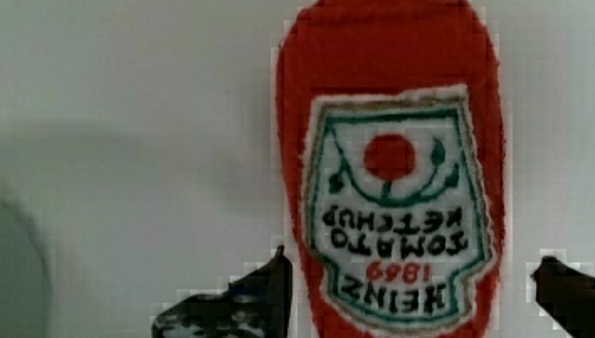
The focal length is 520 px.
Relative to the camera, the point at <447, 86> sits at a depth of 145 millimetres.
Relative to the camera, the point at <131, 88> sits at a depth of 195 millimetres.
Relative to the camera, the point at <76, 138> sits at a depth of 193 millimetres.
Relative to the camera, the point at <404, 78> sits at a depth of 146 millimetres.
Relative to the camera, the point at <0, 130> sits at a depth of 192 millimetres.
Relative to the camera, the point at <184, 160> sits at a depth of 193 millimetres.
